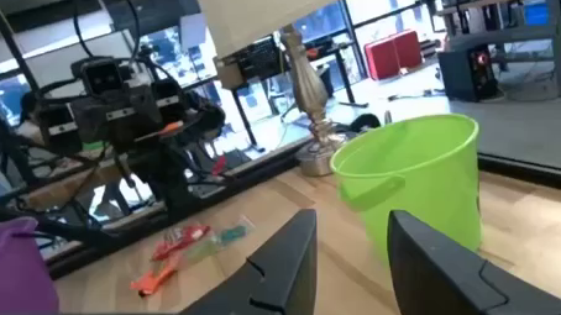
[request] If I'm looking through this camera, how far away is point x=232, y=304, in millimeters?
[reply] About 61 mm.
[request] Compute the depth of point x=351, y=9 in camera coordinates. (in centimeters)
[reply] Around 376.6 cm.
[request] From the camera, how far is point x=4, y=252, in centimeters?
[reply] 45.1 cm from the camera.
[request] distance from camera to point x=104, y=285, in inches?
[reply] 23.3 in or so.
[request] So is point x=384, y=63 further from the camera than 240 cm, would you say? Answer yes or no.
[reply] yes
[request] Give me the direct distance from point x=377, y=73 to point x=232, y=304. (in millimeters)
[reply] I'd say 3863 mm.
